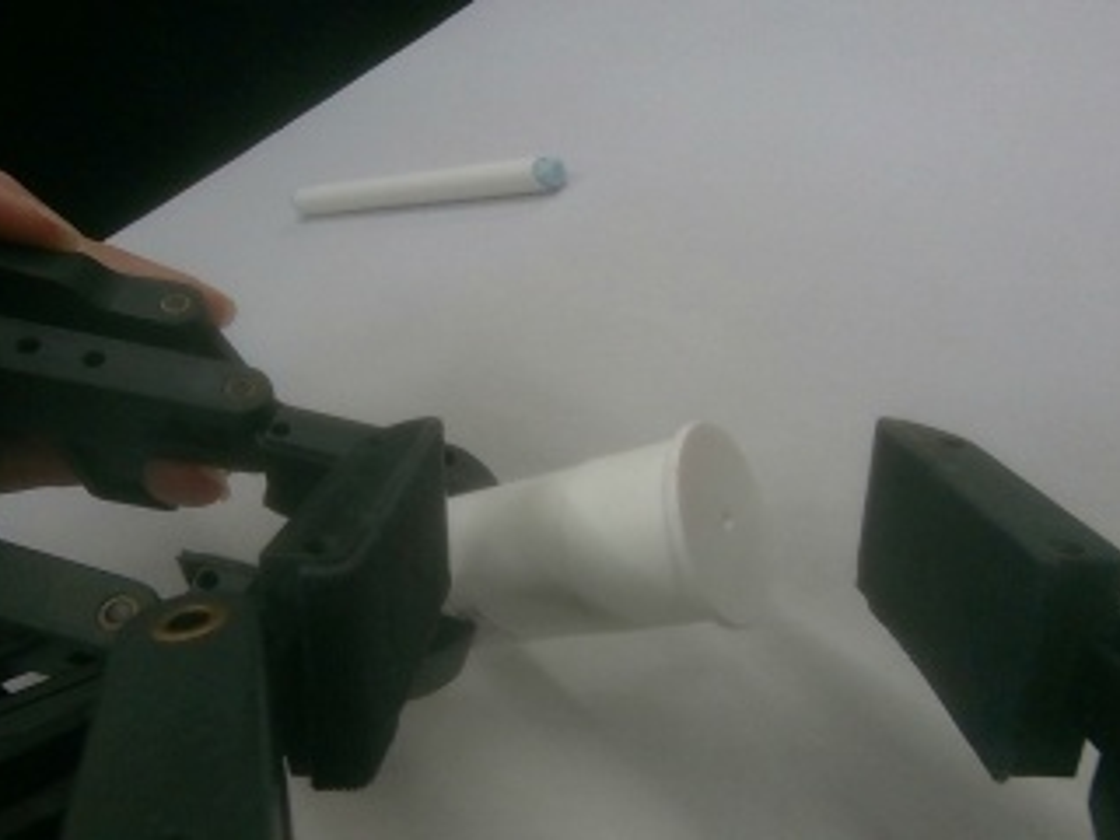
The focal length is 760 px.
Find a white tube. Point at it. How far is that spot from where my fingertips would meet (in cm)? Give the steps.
Where the fingertips would meet: pixel (651, 465), depth ≈ 11.2 cm
White tube: pixel (603, 547), depth ≈ 9.5 cm
Forward = object depth − fingertip depth = 9.5 − 11.2 = -1.7 cm
Right of the fingertips ≈ -0.7 cm
Down from the fingertips ≈ 0.9 cm
Straight-line distance = √(forward² + right² + down²) = √((-1.7)² + (-0.7)² + 0.9²) = 2.0 cm
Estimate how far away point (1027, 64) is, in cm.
23.7
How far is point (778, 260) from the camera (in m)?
0.214
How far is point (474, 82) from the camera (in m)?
0.401
